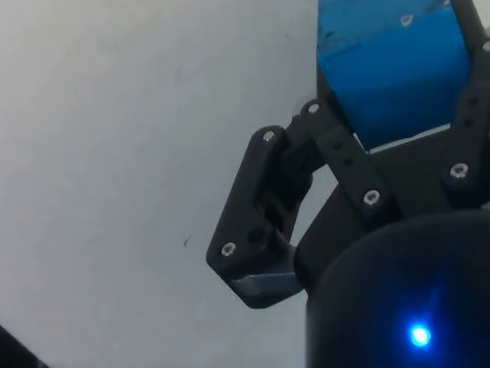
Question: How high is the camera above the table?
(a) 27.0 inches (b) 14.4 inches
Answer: b

